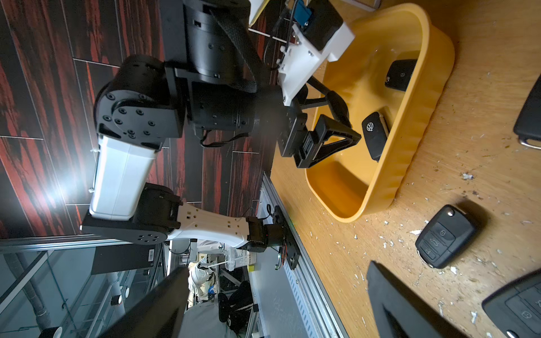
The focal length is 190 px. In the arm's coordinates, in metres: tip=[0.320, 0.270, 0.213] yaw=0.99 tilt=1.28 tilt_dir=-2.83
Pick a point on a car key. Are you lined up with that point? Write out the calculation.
Car key: pixel (449, 230)
Going straight down, the gripper lands at: (495, 246)
Gap right in the image ≈ -0.023 m
Gap up in the image ≈ 0.010 m
Image right, in the arm's axes = (cos(yaw), sin(yaw)) = (cos(0.99), sin(0.99)) = (0.549, 0.836)
Image up, in the arm's axes = (-sin(yaw), cos(yaw)) = (-0.836, 0.549)
Move = gap right × image right + gap up × image up = -0.023 × (0.549, 0.836) + 0.010 × (-0.836, 0.549) = (-0.021, -0.014) m
Goal = tip + move = (0.320, 0.270) + (-0.021, -0.014) = (0.299, 0.256) m
Length of the move = √((-0.021)² + (-0.014)²) = 0.025 m
Lined up (within 0.02 m)? 0.025 ≥ 0.02, so no
